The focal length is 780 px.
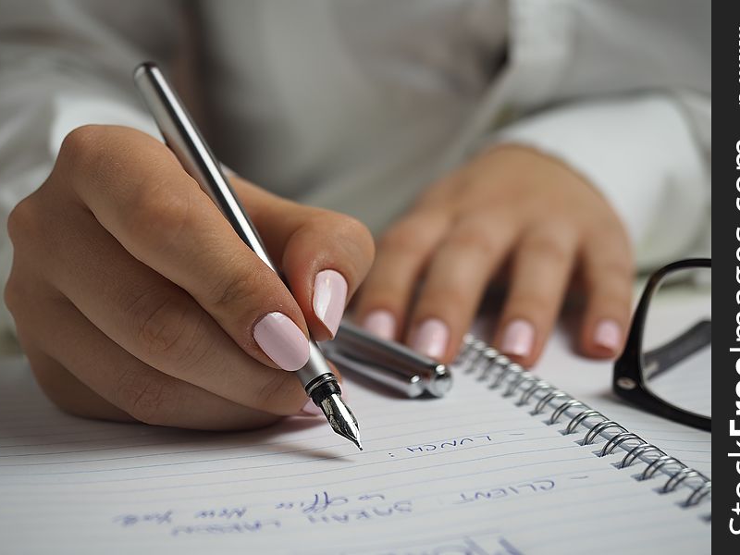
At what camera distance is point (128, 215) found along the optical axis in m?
0.29

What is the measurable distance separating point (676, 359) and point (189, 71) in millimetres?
678

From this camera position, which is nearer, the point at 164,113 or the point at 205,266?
the point at 205,266

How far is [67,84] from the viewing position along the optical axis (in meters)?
0.59

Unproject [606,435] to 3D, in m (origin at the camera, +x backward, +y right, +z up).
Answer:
(-0.30, 0.09, -0.06)

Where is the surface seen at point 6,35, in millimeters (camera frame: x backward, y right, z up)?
(-661, -309, 206)

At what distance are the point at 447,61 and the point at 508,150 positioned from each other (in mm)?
123

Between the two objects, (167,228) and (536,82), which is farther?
(536,82)

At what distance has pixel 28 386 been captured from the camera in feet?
1.29

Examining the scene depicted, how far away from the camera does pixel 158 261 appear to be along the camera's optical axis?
0.28 meters

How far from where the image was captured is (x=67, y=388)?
0.34m

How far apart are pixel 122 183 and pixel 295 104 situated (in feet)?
1.41

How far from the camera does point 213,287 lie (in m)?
0.28

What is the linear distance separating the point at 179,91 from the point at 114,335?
680mm

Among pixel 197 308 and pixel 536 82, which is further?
pixel 536 82

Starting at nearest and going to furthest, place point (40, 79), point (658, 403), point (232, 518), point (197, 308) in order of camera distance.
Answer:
point (232, 518) < point (197, 308) < point (658, 403) < point (40, 79)

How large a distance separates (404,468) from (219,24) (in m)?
0.53

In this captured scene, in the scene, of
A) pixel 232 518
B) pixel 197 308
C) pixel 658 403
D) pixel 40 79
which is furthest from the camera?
pixel 40 79

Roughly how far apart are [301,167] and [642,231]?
32cm

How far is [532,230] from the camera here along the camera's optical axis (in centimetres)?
51

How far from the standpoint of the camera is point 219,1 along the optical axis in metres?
0.69

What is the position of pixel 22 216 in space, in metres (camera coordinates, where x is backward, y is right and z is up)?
(-0.34, -0.15, 0.03)

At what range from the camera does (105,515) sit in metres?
0.25
